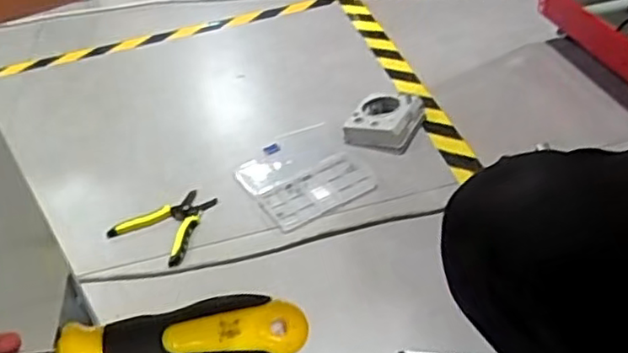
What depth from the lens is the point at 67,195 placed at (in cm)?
109.1

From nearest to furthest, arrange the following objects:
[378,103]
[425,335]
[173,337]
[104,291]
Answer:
1. [173,337]
2. [425,335]
3. [104,291]
4. [378,103]

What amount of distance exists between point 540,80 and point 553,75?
0.03 m

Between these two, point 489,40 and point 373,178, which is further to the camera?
point 489,40

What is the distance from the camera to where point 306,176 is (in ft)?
3.38

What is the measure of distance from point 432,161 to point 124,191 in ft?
1.67

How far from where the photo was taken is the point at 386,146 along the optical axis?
3.458ft

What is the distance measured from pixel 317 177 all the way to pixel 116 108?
0.52m

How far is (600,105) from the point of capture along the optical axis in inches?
41.79

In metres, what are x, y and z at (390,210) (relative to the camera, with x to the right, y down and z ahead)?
(0.113, 0.050, 0.948)

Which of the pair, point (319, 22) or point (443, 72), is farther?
point (319, 22)

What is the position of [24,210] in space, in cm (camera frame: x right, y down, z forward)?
(-42.9, 5.0, 94.2)

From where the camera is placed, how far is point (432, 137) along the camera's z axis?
3.471ft

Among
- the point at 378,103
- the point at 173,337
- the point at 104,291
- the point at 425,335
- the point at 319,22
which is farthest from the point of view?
the point at 319,22

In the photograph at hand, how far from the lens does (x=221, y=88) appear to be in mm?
1328

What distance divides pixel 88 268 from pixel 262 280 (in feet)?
0.86

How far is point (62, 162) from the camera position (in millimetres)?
1218

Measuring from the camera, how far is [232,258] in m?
0.91

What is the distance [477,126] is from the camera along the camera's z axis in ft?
3.54

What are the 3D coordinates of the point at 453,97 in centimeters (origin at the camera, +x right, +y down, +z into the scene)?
(25.0, -14.2, 115.0)

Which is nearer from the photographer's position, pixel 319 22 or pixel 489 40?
pixel 489 40

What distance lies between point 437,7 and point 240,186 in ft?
2.14

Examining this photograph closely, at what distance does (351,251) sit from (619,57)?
0.56 metres
